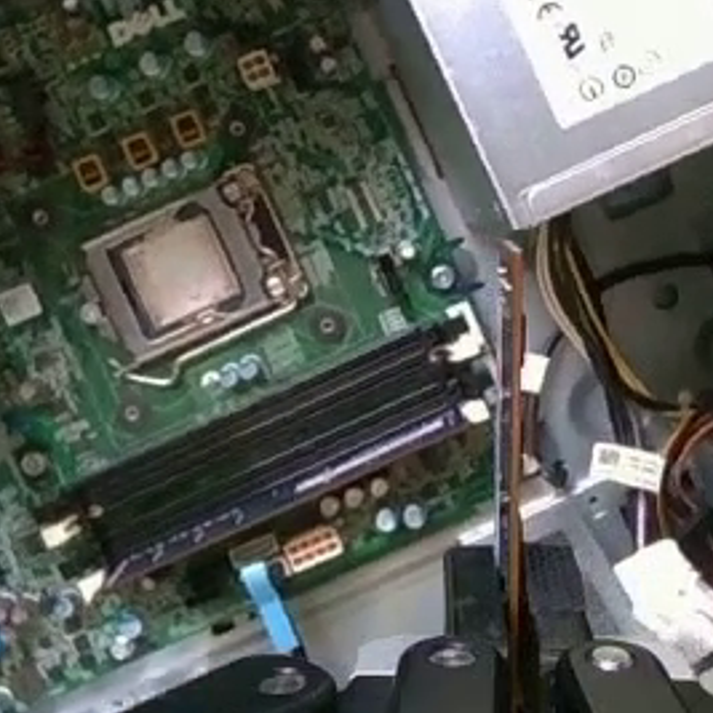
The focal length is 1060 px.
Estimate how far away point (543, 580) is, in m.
0.15
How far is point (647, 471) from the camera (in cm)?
35.0
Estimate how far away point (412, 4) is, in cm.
22.5
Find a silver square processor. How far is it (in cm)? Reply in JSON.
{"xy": [198, 271], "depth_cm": 36.3}
